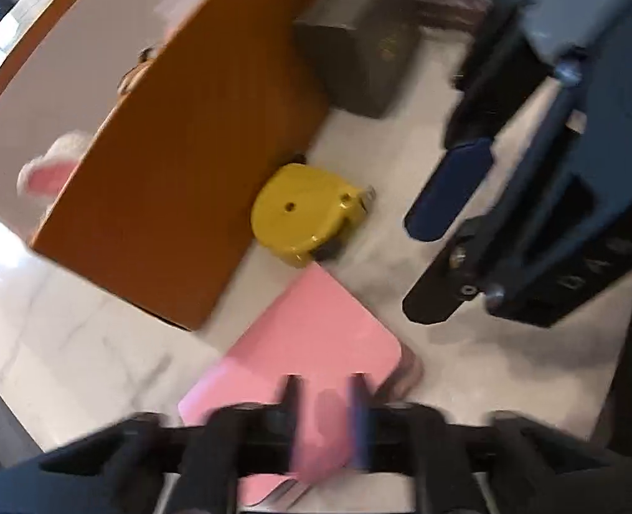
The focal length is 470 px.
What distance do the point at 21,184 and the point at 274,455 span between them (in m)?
0.193

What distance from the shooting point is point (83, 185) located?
0.514ft

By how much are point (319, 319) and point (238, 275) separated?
0.066 metres

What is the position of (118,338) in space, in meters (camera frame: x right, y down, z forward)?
(-0.119, 0.048, 0.260)

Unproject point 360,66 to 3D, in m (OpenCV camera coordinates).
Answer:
(0.022, -0.096, 0.220)

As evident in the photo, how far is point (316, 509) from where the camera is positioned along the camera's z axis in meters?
0.183

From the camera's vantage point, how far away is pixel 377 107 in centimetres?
24.5

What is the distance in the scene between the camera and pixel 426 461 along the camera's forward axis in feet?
0.251

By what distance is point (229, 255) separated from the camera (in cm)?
23.9

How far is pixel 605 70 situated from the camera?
0.077 m

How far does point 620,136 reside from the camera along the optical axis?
0.071 metres

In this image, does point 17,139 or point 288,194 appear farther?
point 17,139

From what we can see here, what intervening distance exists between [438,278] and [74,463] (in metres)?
0.120

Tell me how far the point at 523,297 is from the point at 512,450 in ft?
0.129

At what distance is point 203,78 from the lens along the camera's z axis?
0.604 ft

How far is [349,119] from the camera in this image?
261mm

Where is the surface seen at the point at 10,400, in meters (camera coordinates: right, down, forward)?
(-0.229, 0.104, 0.280)

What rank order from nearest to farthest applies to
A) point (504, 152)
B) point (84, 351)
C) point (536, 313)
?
point (536, 313), point (504, 152), point (84, 351)

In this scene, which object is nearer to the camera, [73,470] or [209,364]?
[73,470]

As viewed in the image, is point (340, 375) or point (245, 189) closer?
point (340, 375)

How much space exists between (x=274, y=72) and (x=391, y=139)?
0.239 feet

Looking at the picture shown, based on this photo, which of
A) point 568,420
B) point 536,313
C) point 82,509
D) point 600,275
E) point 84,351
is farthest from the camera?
point 84,351

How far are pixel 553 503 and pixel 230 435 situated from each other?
6.2 cm
